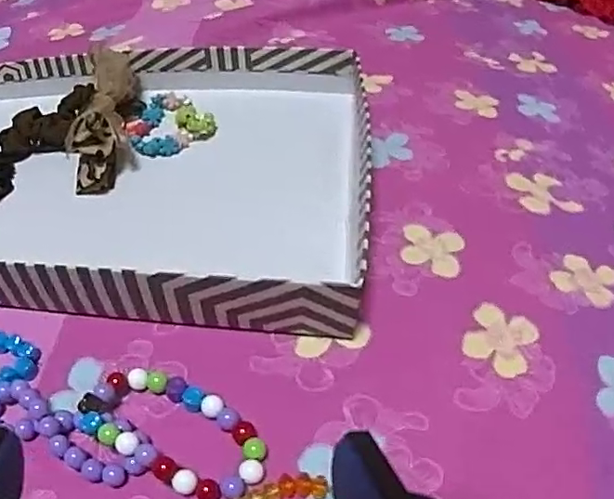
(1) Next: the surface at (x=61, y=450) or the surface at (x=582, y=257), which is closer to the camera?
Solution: The surface at (x=61, y=450) and the surface at (x=582, y=257) differ in depth, and the closer of them is the surface at (x=61, y=450).
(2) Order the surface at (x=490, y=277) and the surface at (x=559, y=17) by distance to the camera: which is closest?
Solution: The surface at (x=490, y=277) and the surface at (x=559, y=17) differ in depth, and the closer of them is the surface at (x=490, y=277).
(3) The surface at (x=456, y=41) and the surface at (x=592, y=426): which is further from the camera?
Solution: Depth comparison of the surface at (x=456, y=41) and the surface at (x=592, y=426): the farther is the surface at (x=456, y=41).
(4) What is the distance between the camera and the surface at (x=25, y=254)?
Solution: From where the picture was taken, the surface at (x=25, y=254) is about 29.4cm away.
